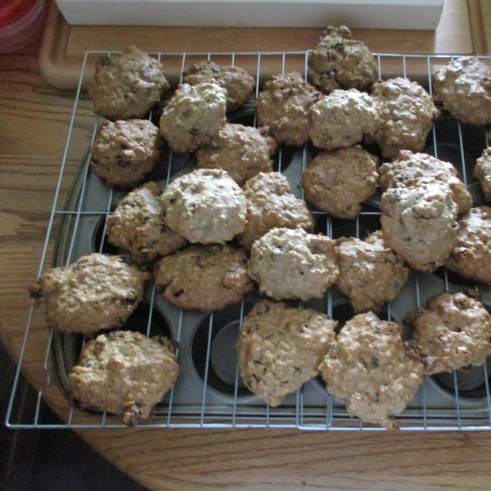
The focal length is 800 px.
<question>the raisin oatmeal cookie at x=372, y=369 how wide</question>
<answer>0.071 m</answer>
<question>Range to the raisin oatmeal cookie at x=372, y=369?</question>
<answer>0.590 m</answer>
